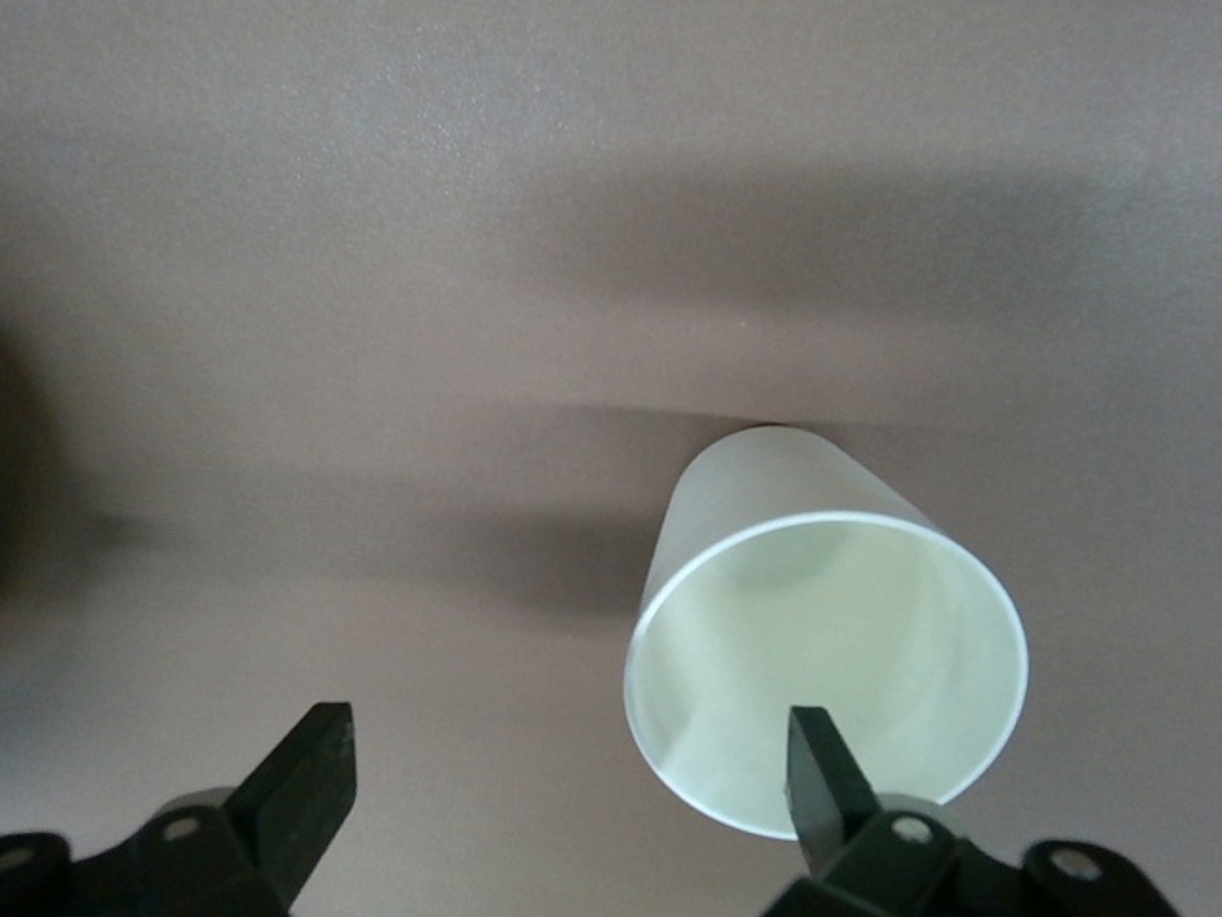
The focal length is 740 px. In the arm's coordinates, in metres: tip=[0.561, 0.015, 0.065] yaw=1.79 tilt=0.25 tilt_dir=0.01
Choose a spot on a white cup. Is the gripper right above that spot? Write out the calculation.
White cup: at (898, 639)
Spot straight below the gripper: (595, 593)
Gap right in the picture ~ 0.079 m
Gap up in the picture ~ 0.010 m (as if seen from straight overhead; perspective puts the point's pixel below the landing spot)
Picture right, in the arm's axes = (cos(yaw), sin(yaw)) = (cos(1.79), sin(1.79)) = (-0.217, 0.976)
Picture up, in the arm's axes = (-sin(yaw), cos(yaw)) = (-0.976, -0.217)
Move = gap right * picture right + gap up * picture up = 0.079 * (-0.217, 0.976) + 0.010 * (-0.976, -0.217) = (-0.027, 0.075) m
New position = tip + move = (0.561, 0.015) + (-0.027, 0.075) = (0.534, 0.090) m
Length of the move = sqrt((-0.027)**2 + 0.075**2) = 0.080 m
Lined up (within 0.02 m)? 0.080 >= 0.02, so no
